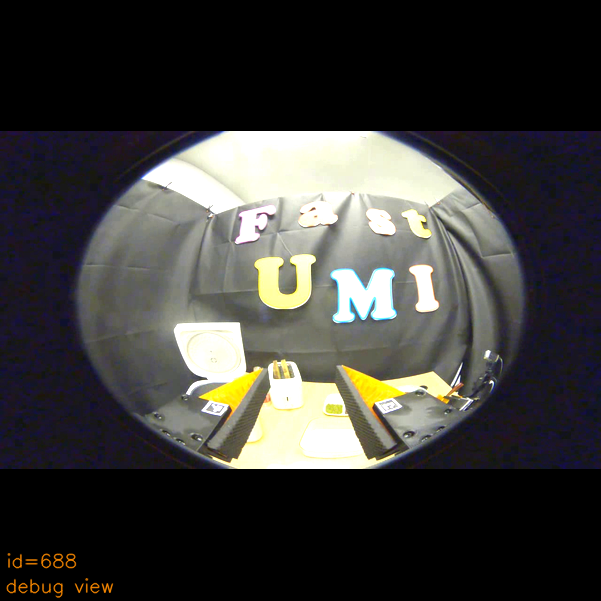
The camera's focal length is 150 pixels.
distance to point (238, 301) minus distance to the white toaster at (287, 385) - 407 millimetres
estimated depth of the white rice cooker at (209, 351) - 478 millimetres
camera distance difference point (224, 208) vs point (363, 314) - 836 millimetres
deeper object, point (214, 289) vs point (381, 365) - point (214, 289)
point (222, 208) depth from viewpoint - 1590 millimetres
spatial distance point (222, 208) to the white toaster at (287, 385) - 2525 millimetres
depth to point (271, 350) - 880 millimetres
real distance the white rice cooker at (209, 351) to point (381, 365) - 941 millimetres
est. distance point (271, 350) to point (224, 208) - 2332 millimetres
